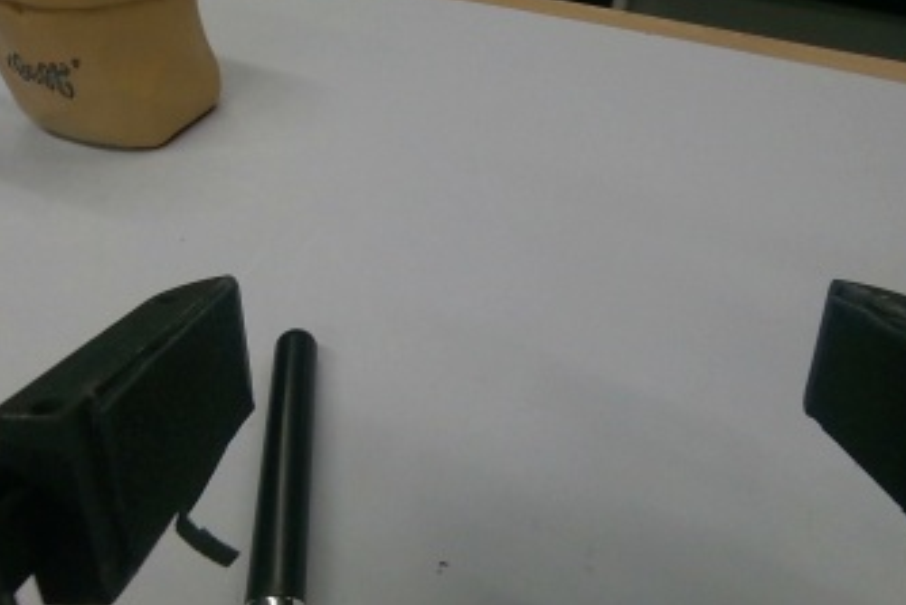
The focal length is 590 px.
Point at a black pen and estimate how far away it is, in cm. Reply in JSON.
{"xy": [278, 562], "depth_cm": 12.0}
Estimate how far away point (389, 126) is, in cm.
27.2
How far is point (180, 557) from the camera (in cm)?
13.1
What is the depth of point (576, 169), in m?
0.252
